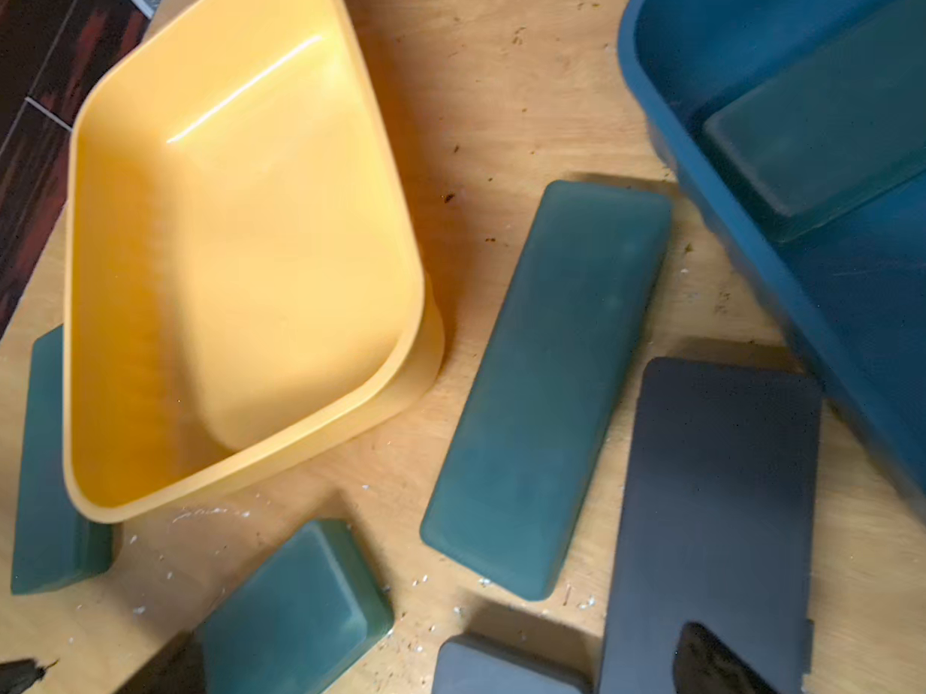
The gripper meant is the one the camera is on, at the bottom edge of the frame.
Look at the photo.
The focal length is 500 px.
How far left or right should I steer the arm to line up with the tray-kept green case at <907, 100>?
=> Should be 196 mm right.
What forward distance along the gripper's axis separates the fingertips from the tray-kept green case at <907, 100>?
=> 177 mm in the pointing direction.
